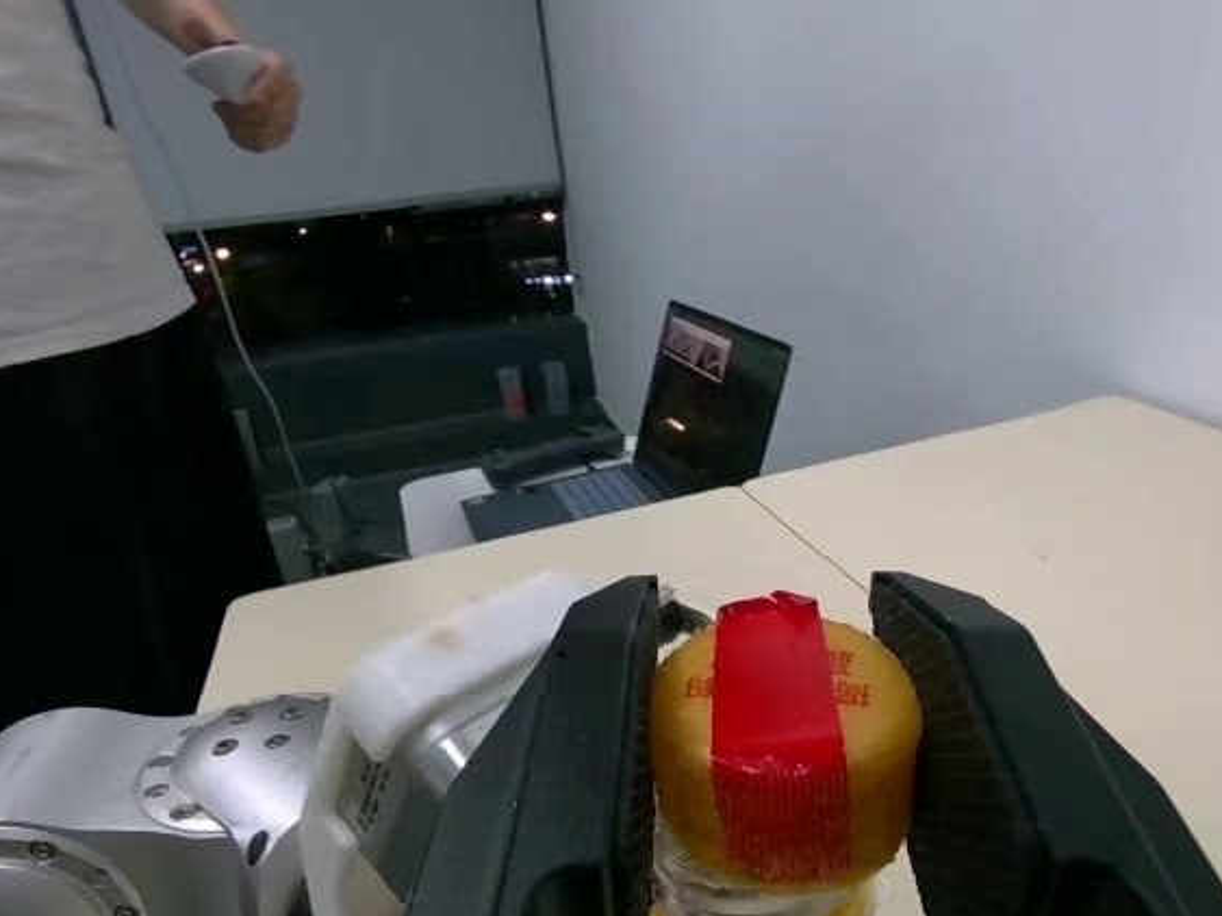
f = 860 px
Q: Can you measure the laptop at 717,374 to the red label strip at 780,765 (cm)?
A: about 86.2 centimetres
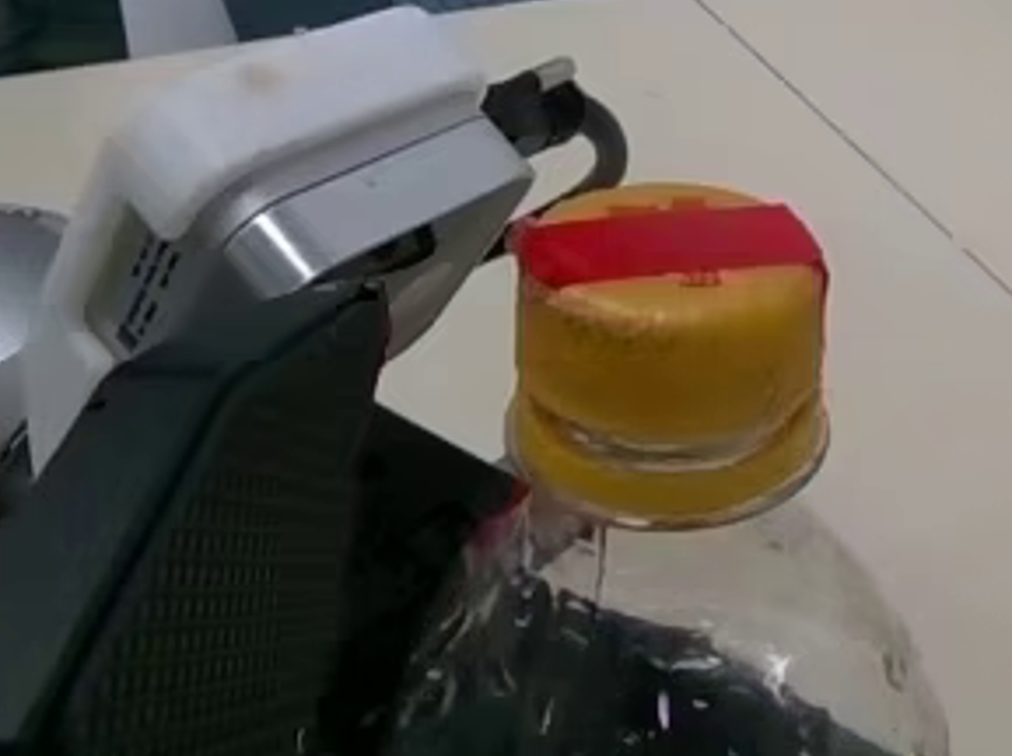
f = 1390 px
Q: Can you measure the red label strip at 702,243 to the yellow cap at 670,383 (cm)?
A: about 1.3 centimetres
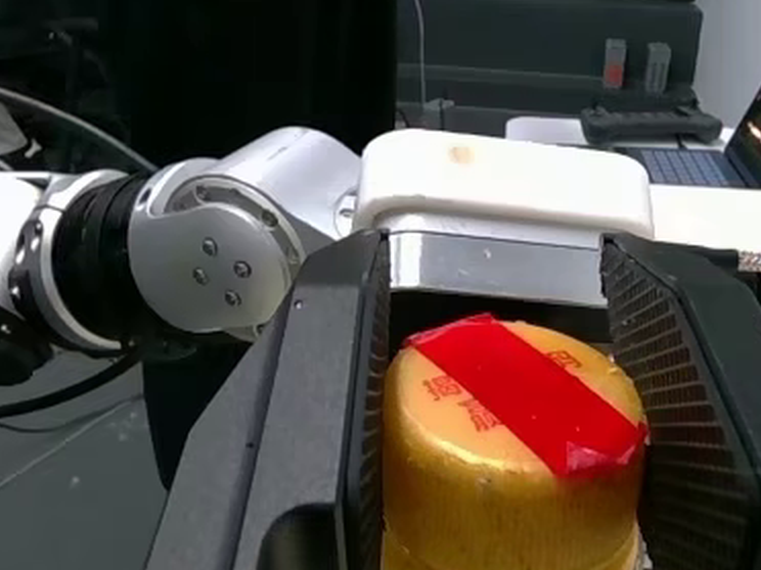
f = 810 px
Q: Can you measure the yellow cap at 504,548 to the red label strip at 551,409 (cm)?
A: about 1.4 centimetres
